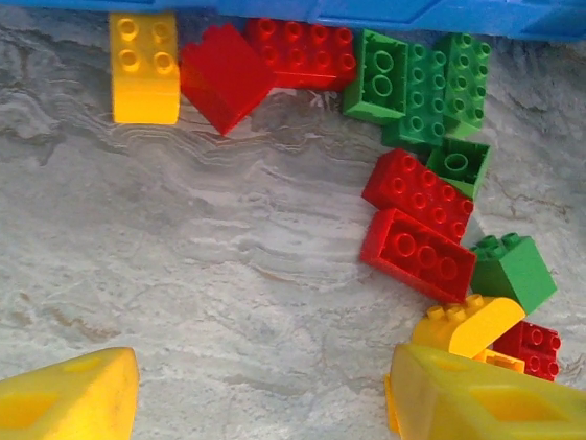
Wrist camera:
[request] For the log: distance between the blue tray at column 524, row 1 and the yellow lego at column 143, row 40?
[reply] Approximately 22.5 cm
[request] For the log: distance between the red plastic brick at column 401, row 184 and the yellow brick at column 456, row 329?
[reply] Approximately 8.6 cm
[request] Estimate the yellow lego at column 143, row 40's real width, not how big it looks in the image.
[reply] Approximately 3.1 cm
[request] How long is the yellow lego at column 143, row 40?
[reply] Approximately 5.2 cm
